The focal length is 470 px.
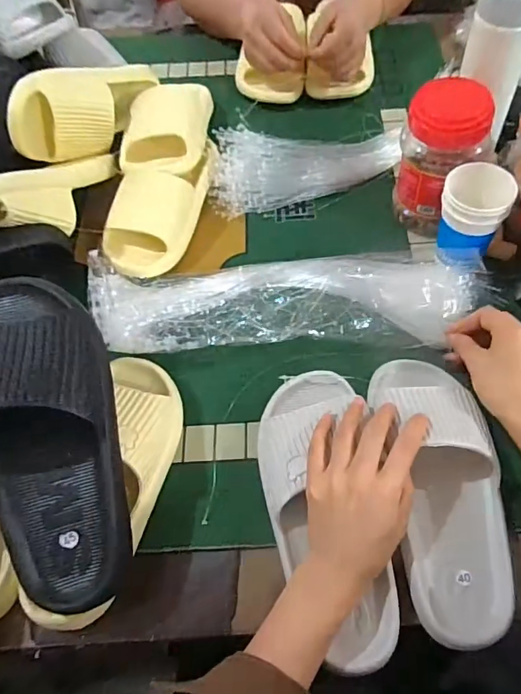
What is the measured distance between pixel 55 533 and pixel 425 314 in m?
0.393

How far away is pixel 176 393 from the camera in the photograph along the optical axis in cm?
49.2

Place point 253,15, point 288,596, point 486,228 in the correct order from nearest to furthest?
point 288,596, point 486,228, point 253,15

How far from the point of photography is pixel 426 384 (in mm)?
436

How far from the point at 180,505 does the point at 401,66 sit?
801 millimetres

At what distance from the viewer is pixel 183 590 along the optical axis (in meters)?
0.386

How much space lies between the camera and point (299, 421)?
417mm

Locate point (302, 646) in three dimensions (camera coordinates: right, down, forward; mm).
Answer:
(30, 210, 300)

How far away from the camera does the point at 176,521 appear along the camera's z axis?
1.371 feet

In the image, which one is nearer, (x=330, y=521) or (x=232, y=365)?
(x=330, y=521)

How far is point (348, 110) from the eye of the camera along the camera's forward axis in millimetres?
705

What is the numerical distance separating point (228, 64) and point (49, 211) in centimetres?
47.3

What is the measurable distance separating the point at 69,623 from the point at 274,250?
18.27 inches

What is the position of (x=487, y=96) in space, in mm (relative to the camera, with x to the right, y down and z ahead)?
(229, -245, 491)

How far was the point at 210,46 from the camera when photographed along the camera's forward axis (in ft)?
3.493

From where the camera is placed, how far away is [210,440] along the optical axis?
469 mm

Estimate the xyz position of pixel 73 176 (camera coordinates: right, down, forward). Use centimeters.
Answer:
(-21.6, -19.4, 61.7)

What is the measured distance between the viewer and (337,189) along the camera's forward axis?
0.657m

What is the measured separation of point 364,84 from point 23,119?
1.581ft

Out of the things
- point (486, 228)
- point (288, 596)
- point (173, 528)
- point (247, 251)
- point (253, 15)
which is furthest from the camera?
point (253, 15)

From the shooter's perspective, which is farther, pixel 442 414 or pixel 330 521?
pixel 442 414

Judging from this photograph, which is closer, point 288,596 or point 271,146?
point 288,596

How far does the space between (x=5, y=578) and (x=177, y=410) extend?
0.673 feet
